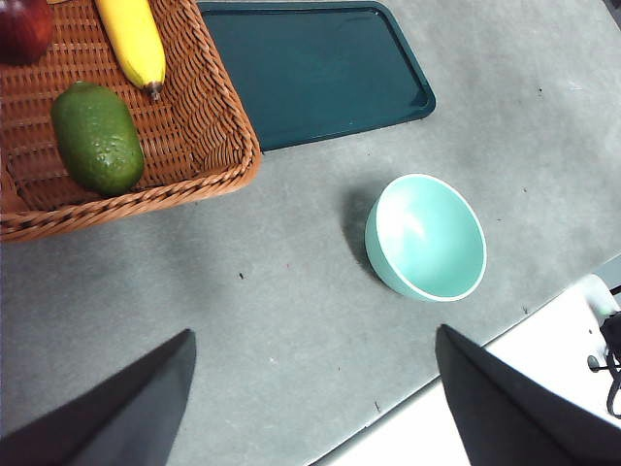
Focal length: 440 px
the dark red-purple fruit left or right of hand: left
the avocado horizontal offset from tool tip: left 144 mm
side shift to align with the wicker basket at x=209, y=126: left 89 mm
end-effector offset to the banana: left 146 mm, then up 92 mm, then forward 268 mm
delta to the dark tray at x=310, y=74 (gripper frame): left 8 mm, then up 65 mm, then forward 396 mm
